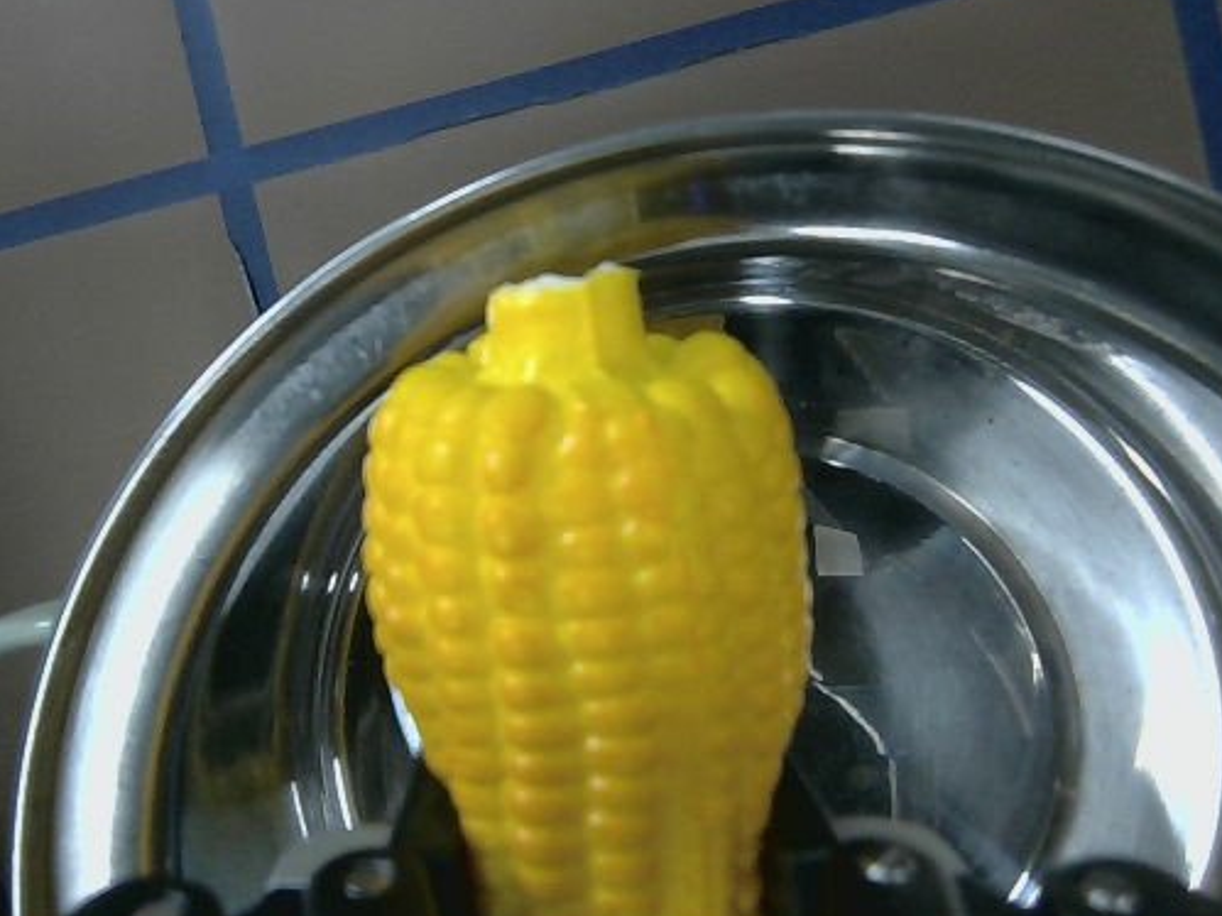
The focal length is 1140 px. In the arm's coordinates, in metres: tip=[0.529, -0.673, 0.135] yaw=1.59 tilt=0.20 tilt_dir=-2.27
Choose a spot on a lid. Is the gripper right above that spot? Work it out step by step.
Lid: at (1012, 709)
Where the gripper would land: (594, 773)
Gap right in the image ≈ 0.081 m
Gap up in the image ≈ -0.016 m (measured in the arm's xy plane; from this camera angle, the point appears above the landing spot)
Image right, in the arm's axes = (cos(yaw), sin(yaw)) = (cos(1.59), sin(1.59)) = (-0.019, 1.000)
Image up, in the arm's axes = (-sin(yaw), cos(yaw)) = (-1.000, -0.019)
Move = gap right * image right + gap up * image up = 0.081 * (-0.019, 1.000) + (-0.016) * (-1.000, -0.019) = (0.014, 0.081) m
Target = tip + move = (0.529, -0.673) + (0.014, 0.081) = (0.543, -0.592) m
Length of the move = sqrt(0.014^2 + 0.081^2) = 0.082 m
Lined up (within 0.02 m)? 0.082 >= 0.02, so no
